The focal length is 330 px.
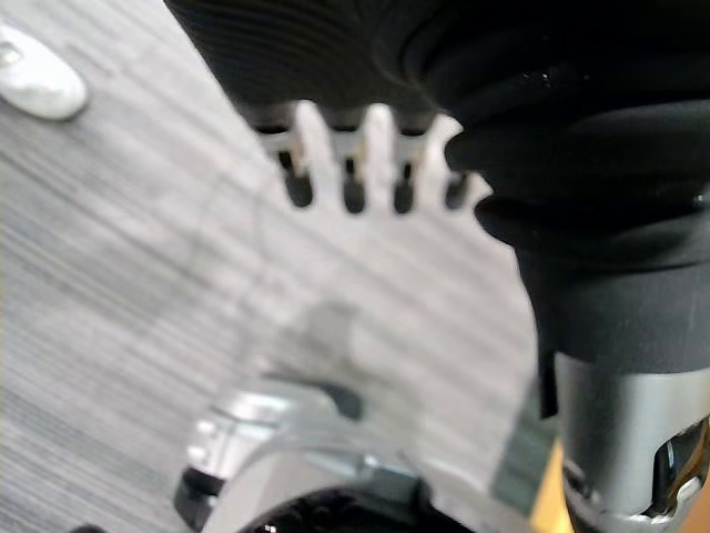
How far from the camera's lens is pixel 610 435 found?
0.072 metres

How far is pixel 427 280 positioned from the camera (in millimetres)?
655

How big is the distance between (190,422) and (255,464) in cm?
35.8

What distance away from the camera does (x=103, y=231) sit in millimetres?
507

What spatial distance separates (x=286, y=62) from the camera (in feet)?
0.239

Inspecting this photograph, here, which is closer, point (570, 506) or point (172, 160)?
point (570, 506)

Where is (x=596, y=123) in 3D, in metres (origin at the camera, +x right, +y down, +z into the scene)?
(0.034, -0.022, 0.049)

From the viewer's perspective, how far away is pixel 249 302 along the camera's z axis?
1.800ft

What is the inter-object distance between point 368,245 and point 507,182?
0.565 m

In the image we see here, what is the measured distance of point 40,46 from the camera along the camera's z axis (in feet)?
1.738

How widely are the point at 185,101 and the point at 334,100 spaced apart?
0.636 metres

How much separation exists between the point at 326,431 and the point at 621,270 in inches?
7.59

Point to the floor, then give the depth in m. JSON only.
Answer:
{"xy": [122, 290], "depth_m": 0.499}

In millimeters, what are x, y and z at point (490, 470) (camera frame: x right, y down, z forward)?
(228, 349, 613)

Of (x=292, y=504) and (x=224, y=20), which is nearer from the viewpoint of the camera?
(x=224, y=20)

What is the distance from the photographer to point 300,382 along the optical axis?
21.53 inches

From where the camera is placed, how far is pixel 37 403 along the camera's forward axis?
444 millimetres

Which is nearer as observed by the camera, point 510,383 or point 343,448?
point 343,448
